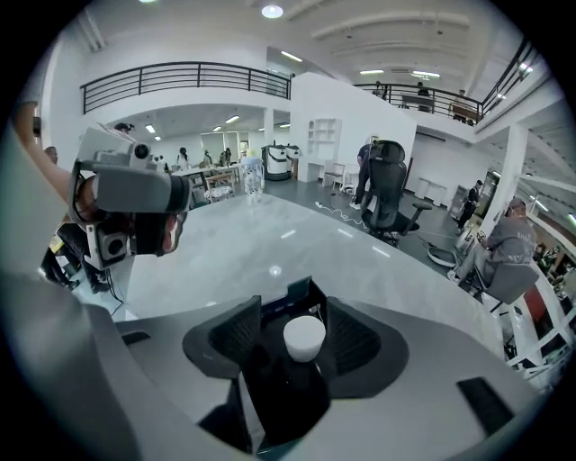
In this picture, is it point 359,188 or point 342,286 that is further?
point 359,188

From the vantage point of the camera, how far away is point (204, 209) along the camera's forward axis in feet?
1.957

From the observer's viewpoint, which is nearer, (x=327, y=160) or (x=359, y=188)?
(x=359, y=188)

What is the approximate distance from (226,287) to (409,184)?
6575mm

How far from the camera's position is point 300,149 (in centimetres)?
421.9

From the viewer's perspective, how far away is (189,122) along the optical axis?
366.6cm

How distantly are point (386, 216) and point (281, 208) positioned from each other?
3.660ft

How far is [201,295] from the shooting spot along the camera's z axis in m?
0.244

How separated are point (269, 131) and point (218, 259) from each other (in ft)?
16.864

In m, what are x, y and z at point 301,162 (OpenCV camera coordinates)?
(0.345, -2.201, 4.034)

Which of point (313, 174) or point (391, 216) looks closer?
point (391, 216)

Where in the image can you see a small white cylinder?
(304, 339)

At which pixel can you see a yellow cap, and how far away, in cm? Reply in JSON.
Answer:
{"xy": [251, 154], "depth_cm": 49.9}

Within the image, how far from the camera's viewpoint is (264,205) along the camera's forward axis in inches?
24.81

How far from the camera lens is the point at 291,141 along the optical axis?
14.304ft

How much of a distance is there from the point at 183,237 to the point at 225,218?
0.582 ft

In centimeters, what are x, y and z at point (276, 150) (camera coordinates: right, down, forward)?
(-42.4, -240.0, 366.8)

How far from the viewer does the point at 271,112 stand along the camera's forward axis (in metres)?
3.712

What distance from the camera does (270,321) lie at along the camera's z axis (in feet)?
0.713
